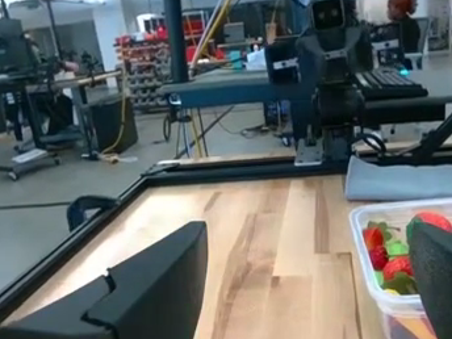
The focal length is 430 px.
* **the small strawberry at column 377, row 248 lateral side vs the fingertips:** right
* **the small strawberry at column 377, row 248 axial distance ahead of gripper (inches):** 10.4
* **Gripper-view vertical move to the small strawberry at column 377, row 248:** down
